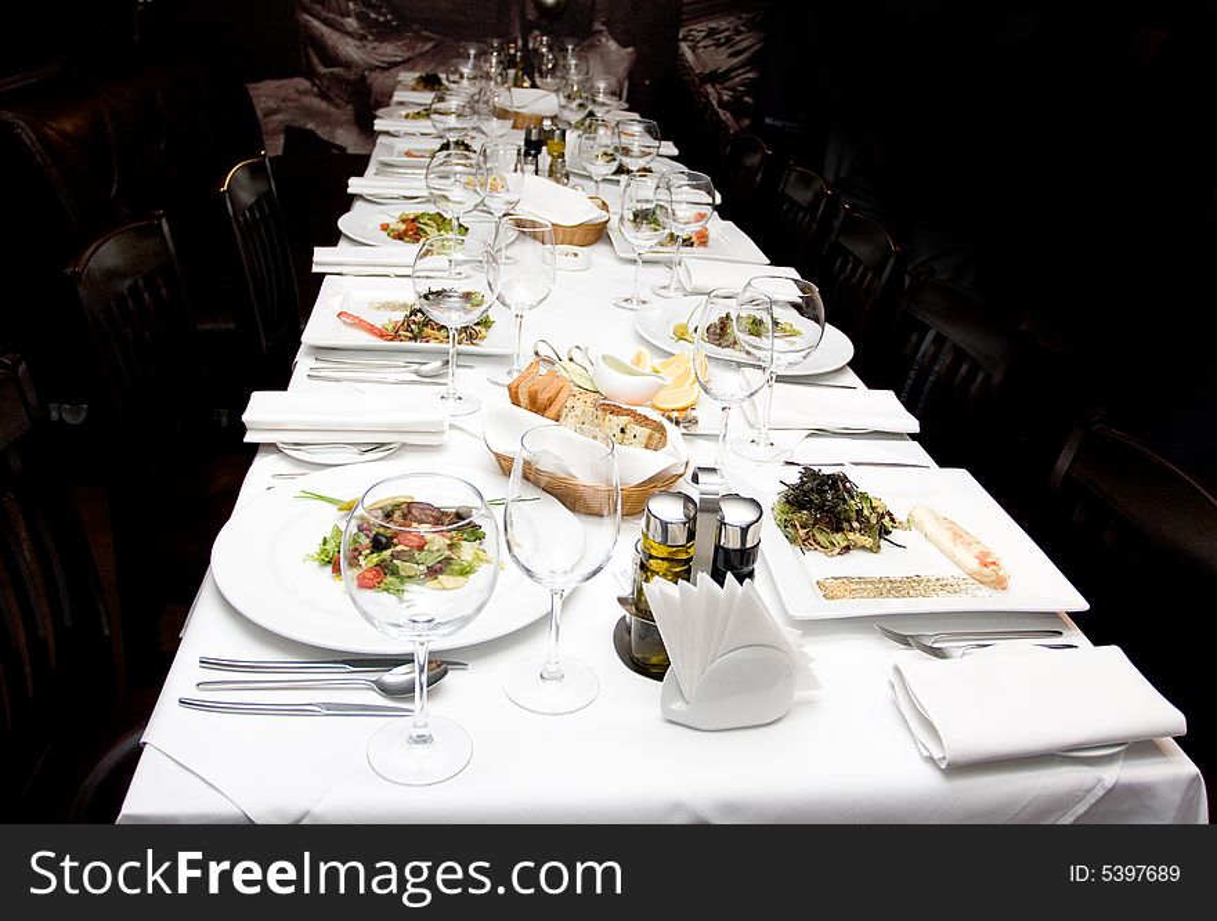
The rolled napkin near (1028, 704) and the spot at pixel (842, 740) sit about 0.5 ft from each other.
The depth at the silver spoon near (378, 683) is 4.2 ft.
Measured from the camera, the closer of the white dinner plate near (913, 549) and the rolled napkin near (1028, 704) is the rolled napkin.
The camera's distance to the wine glass near (419, 598) comes out to 3.8 ft.
The picture puts the spot at pixel (833, 606) at a depth of 4.6 ft.
The spot at pixel (596, 530) has a depth from the camera of 4.1 ft.
The spot at pixel (834, 704) has a depth from the camera of 4.3 ft.
The distance from the camera to the spot at pixel (842, 740) is 4.2 ft.
